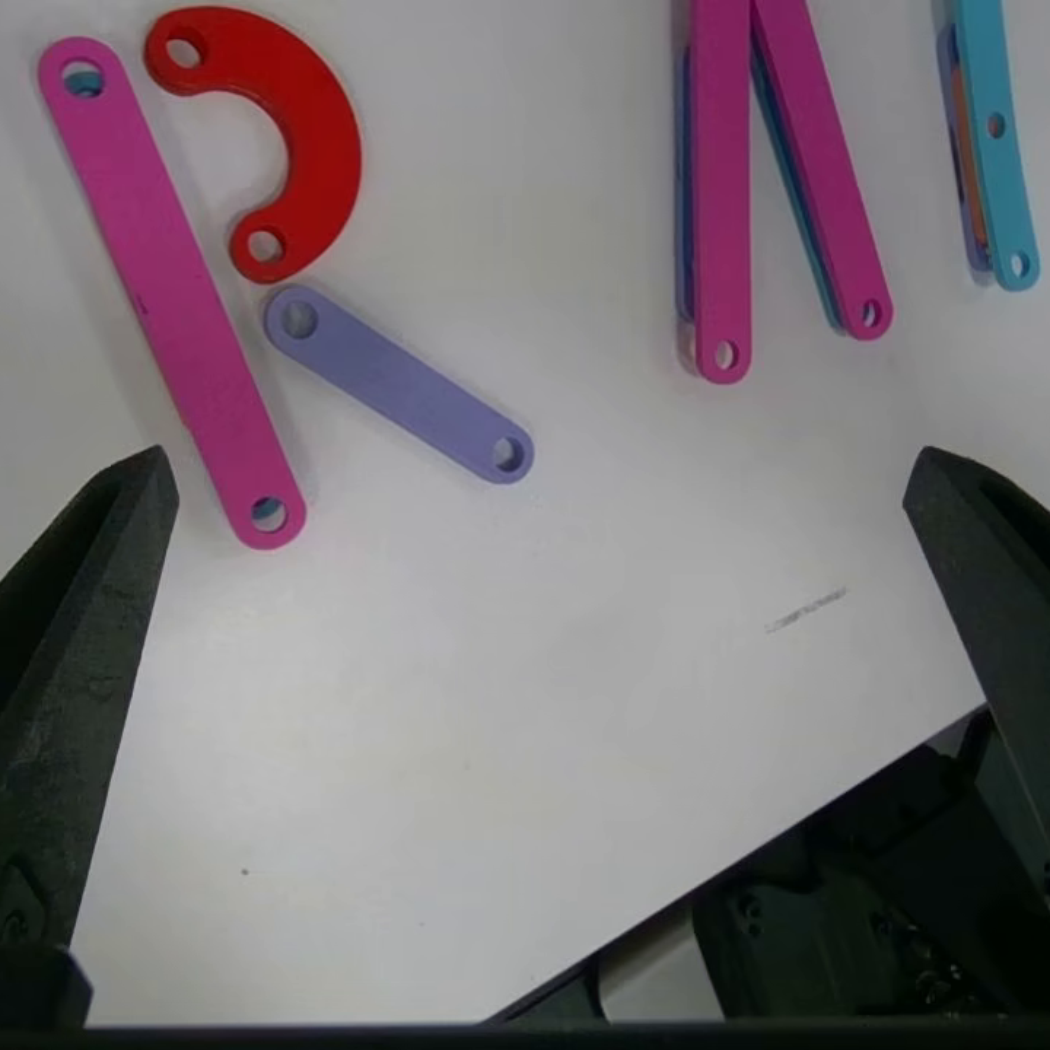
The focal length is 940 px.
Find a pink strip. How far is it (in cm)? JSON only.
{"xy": [105, 133], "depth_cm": 22.3}
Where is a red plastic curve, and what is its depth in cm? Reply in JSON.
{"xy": [260, 63], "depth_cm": 23.8}
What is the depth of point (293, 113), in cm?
24.3
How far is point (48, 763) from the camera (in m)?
0.083
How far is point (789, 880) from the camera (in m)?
0.444
